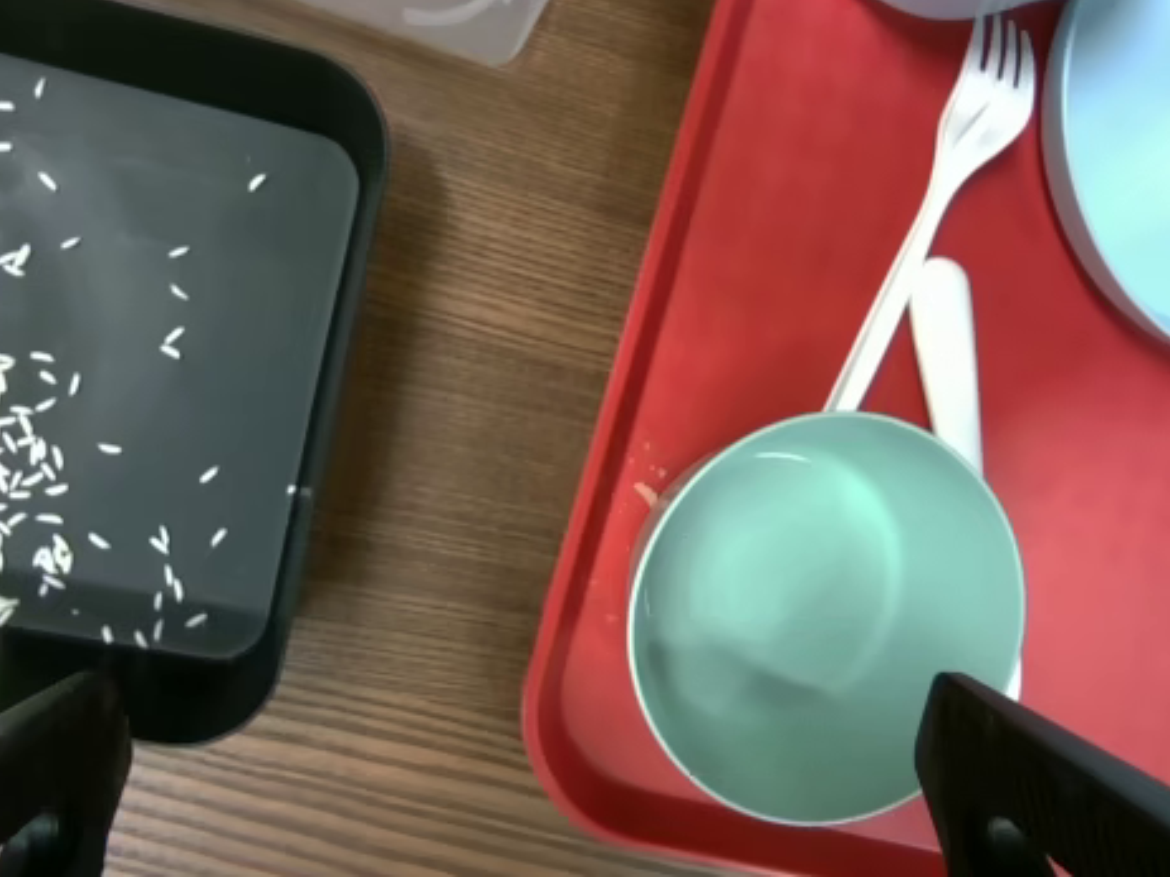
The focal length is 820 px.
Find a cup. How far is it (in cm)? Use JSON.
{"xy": [827, 562], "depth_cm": 27.5}
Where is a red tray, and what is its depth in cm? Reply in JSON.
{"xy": [1161, 458], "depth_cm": 29.9}
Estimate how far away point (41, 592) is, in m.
0.244
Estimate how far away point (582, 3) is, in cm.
26.3
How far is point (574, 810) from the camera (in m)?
0.260
